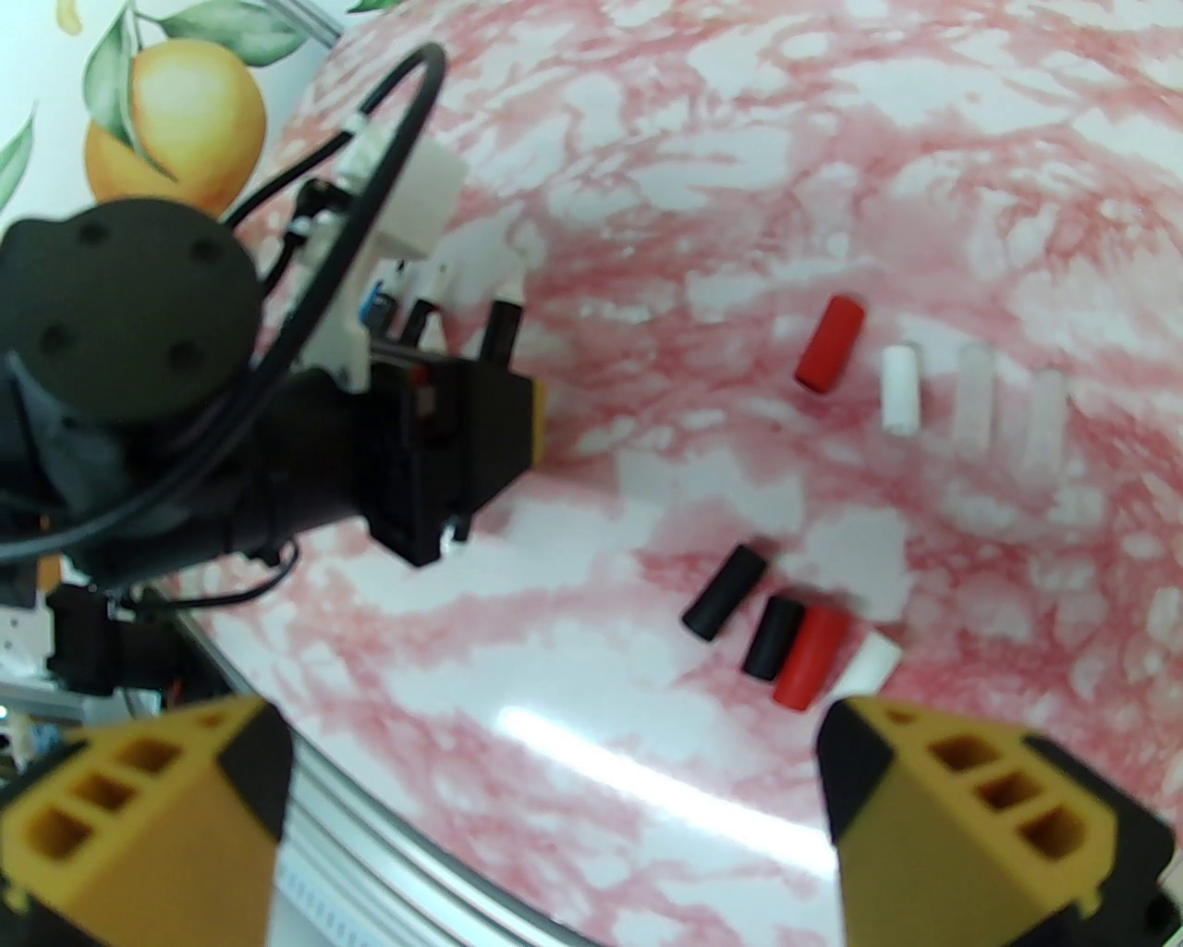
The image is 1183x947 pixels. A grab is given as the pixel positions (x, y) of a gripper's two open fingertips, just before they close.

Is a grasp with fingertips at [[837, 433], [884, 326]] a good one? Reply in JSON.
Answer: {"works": false, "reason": "slips"}

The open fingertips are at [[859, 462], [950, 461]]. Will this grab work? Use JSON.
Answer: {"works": false, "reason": "misses"}

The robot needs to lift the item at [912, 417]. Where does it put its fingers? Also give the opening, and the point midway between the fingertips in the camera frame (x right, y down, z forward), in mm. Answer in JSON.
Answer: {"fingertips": [[856, 400], [945, 393]], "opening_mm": 37, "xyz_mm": [131, -19, 205]}

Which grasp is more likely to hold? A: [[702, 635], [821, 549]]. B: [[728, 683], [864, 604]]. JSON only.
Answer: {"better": "B", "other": "slips"}

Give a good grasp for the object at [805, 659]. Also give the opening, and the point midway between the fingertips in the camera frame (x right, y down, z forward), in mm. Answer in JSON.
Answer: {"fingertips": [[758, 726], [831, 572]], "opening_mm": 63, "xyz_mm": [88, 74, 203]}

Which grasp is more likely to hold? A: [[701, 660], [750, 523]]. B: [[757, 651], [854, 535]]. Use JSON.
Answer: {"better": "A", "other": "misses"}

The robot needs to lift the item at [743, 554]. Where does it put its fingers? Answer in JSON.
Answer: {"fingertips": [[666, 631], [793, 552]]}

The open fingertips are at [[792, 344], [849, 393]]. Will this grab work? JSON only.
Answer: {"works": true}

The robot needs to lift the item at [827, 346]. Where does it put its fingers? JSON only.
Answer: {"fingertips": [[803, 440], [837, 267]]}

